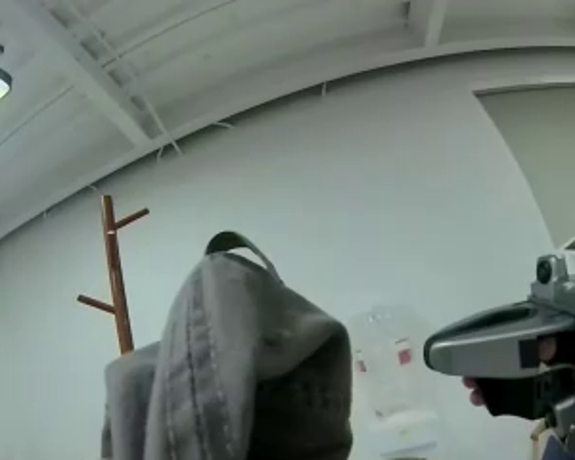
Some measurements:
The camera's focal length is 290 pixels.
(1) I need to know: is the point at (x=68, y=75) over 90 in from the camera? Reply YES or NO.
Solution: NO
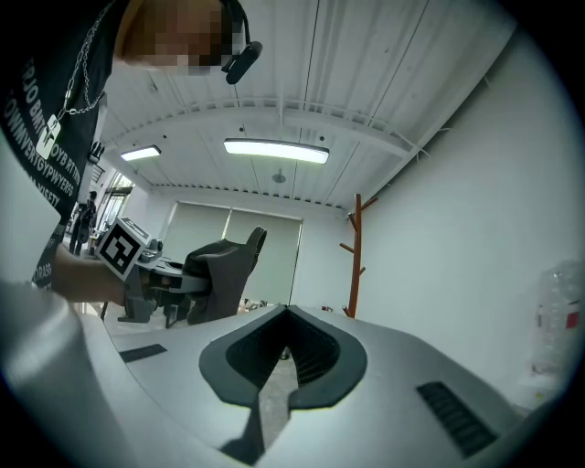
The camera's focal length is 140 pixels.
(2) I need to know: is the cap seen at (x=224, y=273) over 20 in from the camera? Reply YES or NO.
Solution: NO
